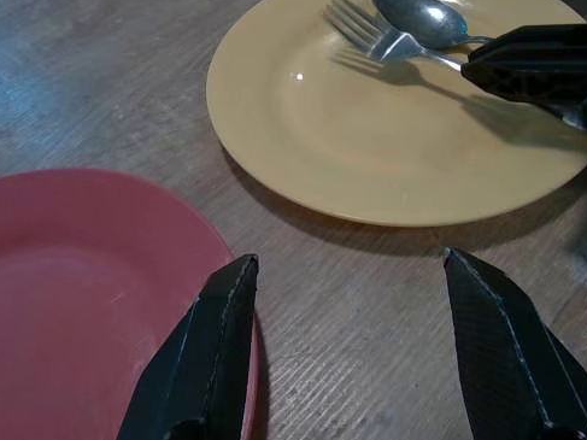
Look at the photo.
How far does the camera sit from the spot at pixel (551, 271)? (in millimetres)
I'd estimate 198 mm.
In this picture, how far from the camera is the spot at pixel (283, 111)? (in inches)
Close to 10.2 in.
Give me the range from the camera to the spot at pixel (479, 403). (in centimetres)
8.6 cm, roughly.
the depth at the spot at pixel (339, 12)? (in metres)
0.290 m from the camera.
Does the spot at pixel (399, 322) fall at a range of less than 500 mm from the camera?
yes
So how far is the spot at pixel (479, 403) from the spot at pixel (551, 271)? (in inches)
5.3 in
